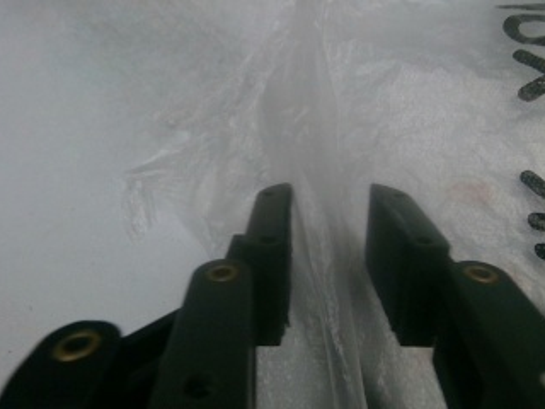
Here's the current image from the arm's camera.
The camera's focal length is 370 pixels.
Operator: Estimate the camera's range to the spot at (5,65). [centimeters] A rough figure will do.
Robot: 17 centimeters
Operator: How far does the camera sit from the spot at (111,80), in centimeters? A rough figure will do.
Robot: 15 centimeters
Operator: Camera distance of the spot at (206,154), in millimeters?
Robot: 120 millimeters
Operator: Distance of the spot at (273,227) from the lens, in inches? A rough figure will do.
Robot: 3 inches
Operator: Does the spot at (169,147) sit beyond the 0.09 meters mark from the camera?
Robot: yep
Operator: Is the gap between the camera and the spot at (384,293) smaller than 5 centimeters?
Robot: nope
